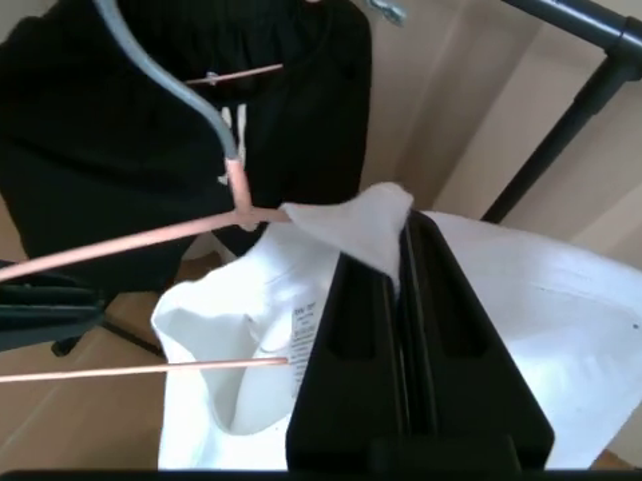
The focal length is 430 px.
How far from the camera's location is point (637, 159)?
0.548 m

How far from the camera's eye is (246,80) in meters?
0.535

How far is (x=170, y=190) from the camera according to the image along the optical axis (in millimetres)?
635

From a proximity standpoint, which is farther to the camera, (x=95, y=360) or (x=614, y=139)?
(x=95, y=360)

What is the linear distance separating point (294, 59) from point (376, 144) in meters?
0.293

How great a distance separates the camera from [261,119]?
1.970ft

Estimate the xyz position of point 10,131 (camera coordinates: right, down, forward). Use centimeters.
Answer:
(-31.6, -11.1, 46.6)

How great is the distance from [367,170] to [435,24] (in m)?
0.357

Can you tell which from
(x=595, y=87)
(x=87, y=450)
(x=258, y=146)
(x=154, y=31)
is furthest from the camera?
(x=87, y=450)

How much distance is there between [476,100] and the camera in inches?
24.05

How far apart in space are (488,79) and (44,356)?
1.236 meters

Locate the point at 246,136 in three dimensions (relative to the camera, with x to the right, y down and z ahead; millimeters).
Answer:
(-100, -143, 606)

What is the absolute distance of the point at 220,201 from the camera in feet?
2.219

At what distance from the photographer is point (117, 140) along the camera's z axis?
53.4 centimetres

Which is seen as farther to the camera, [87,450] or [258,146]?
[87,450]

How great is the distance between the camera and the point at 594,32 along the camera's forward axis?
27.0 cm

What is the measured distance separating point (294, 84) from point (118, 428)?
0.992 meters

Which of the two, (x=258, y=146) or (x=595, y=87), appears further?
(x=258, y=146)

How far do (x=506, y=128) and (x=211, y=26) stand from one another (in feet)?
1.401

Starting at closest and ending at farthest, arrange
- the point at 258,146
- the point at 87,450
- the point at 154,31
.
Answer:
the point at 154,31, the point at 258,146, the point at 87,450

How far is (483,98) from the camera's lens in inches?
23.68

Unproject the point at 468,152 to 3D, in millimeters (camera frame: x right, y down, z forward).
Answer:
(247, -146, 702)

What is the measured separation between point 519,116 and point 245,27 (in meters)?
0.387
